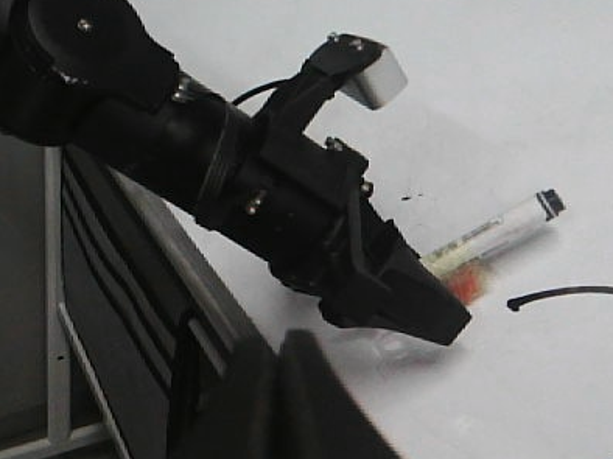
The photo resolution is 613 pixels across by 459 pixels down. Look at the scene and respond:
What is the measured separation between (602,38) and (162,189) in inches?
10.64

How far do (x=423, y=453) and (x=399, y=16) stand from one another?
0.30m

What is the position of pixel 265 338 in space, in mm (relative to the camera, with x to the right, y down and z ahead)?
(-26, 68, 483)

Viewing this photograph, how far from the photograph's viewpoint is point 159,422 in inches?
30.75

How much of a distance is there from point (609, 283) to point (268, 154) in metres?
0.18

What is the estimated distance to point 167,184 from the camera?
0.34 metres

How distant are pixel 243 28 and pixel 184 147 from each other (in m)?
0.35

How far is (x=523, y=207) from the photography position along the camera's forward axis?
0.41 metres

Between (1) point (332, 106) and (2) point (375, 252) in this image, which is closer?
(2) point (375, 252)

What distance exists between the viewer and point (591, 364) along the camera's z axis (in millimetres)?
365

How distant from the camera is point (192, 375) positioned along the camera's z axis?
0.70m

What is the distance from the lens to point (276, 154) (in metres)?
0.34

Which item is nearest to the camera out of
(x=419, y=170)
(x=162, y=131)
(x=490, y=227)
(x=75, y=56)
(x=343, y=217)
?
(x=75, y=56)

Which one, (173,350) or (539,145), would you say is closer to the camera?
(539,145)

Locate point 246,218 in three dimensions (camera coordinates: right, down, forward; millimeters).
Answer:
(-27, -5, 346)

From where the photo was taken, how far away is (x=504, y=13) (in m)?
0.49

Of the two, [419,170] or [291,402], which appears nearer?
[291,402]

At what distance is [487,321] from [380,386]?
6.8 centimetres

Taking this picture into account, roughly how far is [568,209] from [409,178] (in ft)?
0.34

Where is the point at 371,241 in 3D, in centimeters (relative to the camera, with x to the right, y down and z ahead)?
(3.1, 0.6, 37.3)

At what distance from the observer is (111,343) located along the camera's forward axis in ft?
2.94

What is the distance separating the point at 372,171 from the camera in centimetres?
49.4

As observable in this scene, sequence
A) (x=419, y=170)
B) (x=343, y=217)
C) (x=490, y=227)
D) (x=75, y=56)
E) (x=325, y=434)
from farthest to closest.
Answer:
(x=419, y=170) → (x=490, y=227) → (x=343, y=217) → (x=75, y=56) → (x=325, y=434)
